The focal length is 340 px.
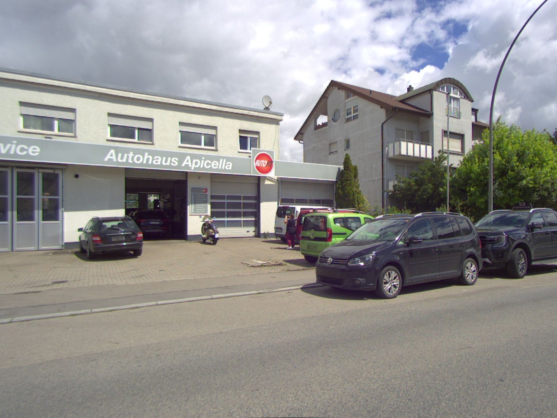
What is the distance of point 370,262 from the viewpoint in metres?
6.46

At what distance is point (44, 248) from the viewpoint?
15.4m

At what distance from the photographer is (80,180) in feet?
53.2

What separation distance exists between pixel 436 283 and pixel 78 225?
50.3 feet

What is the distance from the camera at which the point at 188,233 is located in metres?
18.4

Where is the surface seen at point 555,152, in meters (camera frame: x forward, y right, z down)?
(21.23, 17.69, -3.45)

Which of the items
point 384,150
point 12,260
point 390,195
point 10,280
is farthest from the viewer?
point 384,150

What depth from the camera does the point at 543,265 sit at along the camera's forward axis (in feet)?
34.6

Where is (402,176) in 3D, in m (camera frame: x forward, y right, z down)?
(23.14, 8.49, -2.16)

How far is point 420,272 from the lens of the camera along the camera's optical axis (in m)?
6.94

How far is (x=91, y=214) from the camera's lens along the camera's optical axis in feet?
53.7

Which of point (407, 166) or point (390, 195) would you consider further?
point (407, 166)

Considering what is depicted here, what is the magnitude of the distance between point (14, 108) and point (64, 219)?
192 inches

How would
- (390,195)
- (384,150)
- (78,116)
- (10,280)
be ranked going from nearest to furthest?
(10,280), (78,116), (390,195), (384,150)

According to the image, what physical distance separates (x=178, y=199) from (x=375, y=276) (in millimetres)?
20715

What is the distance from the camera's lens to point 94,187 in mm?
16462

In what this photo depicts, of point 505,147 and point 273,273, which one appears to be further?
point 505,147

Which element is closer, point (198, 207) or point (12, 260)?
point (12, 260)

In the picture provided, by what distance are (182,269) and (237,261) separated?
2101mm

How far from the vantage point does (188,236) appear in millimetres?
18362

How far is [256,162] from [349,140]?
1270 centimetres

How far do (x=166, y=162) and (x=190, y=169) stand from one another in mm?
1541

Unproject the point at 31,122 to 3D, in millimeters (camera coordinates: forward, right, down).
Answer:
(15698, -10945, -3694)
